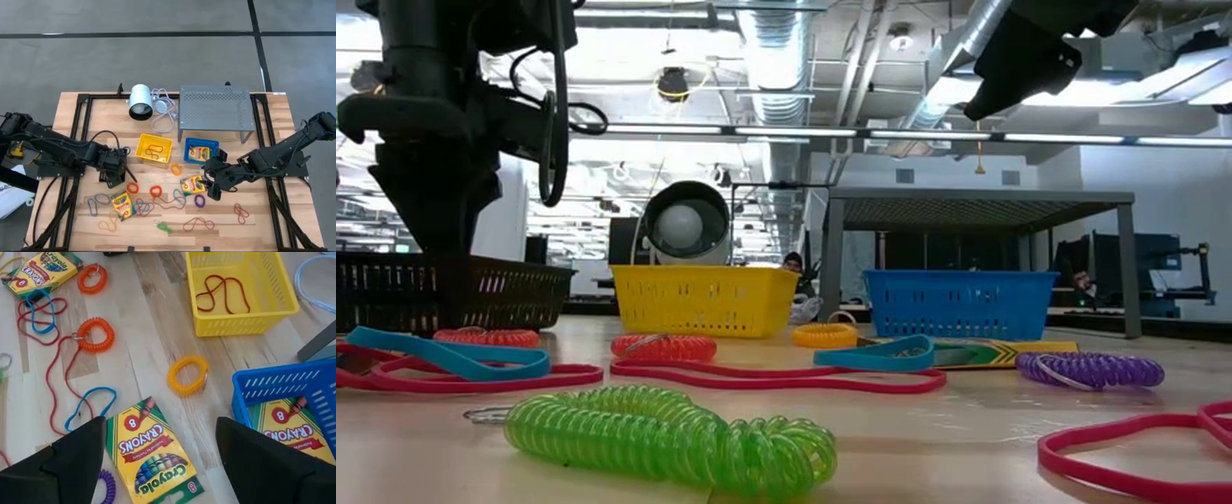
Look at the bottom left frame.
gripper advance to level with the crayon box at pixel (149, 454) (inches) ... 4.5
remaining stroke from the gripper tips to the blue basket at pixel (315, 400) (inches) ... 5.5
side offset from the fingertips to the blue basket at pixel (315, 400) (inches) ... right by 7.1
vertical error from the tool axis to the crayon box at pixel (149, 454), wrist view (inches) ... down by 4.0
